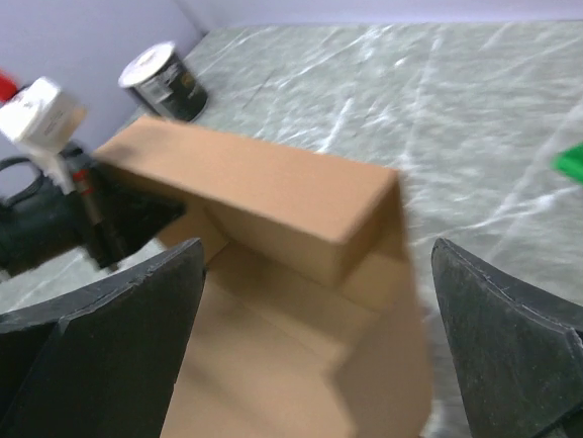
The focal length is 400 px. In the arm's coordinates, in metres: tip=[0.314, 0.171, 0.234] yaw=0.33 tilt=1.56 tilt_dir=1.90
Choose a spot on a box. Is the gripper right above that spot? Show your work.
Box: pixel (306, 350)
Where the gripper would land: (428, 389)
Error right in the picture ~ -0.104 m
Error up in the picture ~ 0.041 m
Picture right, in the arm's axes = (cos(yaw), sin(yaw)) = (cos(0.33), sin(0.33)) = (0.946, 0.324)
Picture up, in the arm's axes = (-sin(yaw), cos(yaw)) = (-0.324, 0.946)
Move = error right * picture right + error up * picture up = -0.104 * (0.946, 0.324) + 0.041 * (-0.324, 0.946) = (-0.112, 0.005) m
New position = tip + move = (0.314, 0.171) + (-0.112, 0.005) = (0.202, 0.176) m
Length of the move = sqrt((-0.112)**2 + 0.005**2) = 0.112 m
Lined up (within 0.02 m)? 0.112 >= 0.02, so no
